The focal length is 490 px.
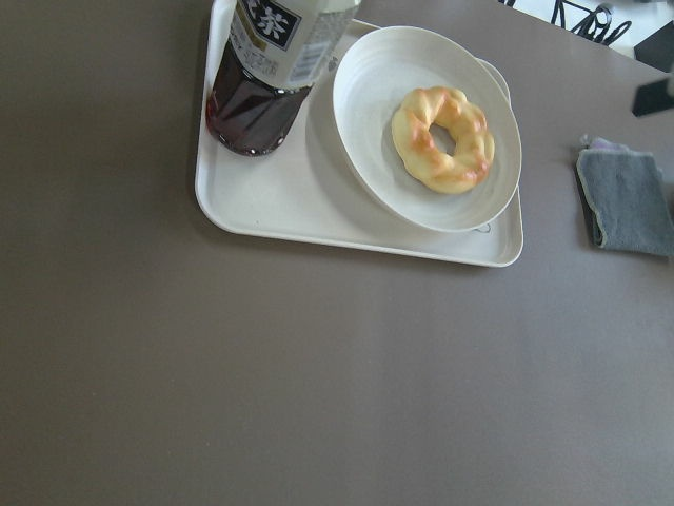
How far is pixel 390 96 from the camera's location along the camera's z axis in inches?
18.43

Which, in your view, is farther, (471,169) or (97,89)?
(471,169)

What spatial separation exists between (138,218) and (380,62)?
0.874 ft

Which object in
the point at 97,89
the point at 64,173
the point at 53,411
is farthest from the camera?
the point at 97,89

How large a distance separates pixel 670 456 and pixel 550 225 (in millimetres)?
260

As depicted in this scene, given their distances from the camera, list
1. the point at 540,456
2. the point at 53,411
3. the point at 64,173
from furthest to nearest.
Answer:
the point at 540,456, the point at 64,173, the point at 53,411

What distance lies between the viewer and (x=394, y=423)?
385 millimetres

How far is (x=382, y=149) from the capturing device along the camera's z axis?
1.476 feet

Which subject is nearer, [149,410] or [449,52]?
[149,410]

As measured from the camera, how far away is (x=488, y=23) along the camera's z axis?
54.8 centimetres

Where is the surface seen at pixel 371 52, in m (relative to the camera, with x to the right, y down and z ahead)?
(0.031, -0.188, 0.453)

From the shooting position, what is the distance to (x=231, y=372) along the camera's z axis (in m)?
0.35

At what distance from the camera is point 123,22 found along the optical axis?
1.261 feet

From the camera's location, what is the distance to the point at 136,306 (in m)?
0.34

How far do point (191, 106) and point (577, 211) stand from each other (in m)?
0.40

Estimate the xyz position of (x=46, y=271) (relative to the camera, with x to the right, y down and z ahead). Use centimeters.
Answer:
(-19.1, 1.0, 32.1)

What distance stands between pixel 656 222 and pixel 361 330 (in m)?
0.39

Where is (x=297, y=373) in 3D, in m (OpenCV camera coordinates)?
(-0.030, 0.088, 0.366)

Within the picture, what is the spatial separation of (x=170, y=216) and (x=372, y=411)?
0.21m

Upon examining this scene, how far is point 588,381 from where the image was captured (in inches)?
18.54

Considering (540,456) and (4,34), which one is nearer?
(4,34)

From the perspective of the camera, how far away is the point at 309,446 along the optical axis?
0.36m

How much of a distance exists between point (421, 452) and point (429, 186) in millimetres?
227
